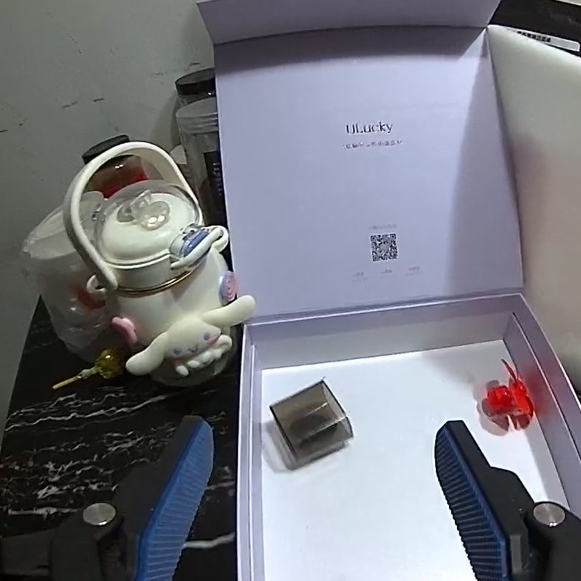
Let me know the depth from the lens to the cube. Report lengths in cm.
29.1 cm
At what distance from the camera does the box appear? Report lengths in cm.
27.6 cm
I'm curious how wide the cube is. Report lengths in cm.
4.6 cm
